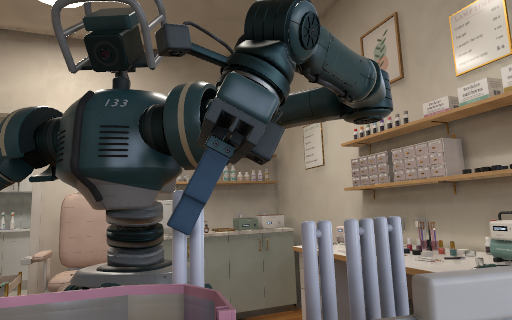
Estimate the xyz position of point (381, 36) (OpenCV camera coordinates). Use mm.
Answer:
(956, -941, 2644)

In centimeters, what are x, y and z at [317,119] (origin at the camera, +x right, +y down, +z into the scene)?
(11.0, -7.2, 62.0)

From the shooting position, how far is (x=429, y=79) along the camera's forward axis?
2242 millimetres

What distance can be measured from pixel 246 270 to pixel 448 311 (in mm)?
3510

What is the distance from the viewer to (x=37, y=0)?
3024 mm

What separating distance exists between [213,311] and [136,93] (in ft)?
2.03

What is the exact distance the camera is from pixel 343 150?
10.106ft

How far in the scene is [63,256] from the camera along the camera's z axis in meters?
2.96

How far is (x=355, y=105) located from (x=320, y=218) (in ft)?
9.76

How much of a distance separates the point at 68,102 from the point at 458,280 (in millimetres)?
4033

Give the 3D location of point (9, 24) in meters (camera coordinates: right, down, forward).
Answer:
(-2.401, -1.320, 3.381)

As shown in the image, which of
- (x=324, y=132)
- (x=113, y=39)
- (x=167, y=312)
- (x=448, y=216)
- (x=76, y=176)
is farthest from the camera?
(x=324, y=132)

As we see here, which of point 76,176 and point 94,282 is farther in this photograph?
point 94,282

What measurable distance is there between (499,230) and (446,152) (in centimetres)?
54.1

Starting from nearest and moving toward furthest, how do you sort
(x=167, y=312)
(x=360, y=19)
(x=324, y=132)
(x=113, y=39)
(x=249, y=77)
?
(x=167, y=312) → (x=249, y=77) → (x=113, y=39) → (x=360, y=19) → (x=324, y=132)

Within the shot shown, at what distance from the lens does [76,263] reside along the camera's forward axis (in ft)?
9.80

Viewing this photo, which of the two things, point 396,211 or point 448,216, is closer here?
point 448,216

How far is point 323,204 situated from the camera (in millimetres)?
3363

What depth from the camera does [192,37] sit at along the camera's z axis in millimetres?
3772

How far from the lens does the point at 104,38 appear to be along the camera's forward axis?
0.72 metres

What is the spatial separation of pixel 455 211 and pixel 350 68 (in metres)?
1.98

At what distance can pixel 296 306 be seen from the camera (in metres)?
3.80

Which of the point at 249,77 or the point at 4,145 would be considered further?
the point at 4,145
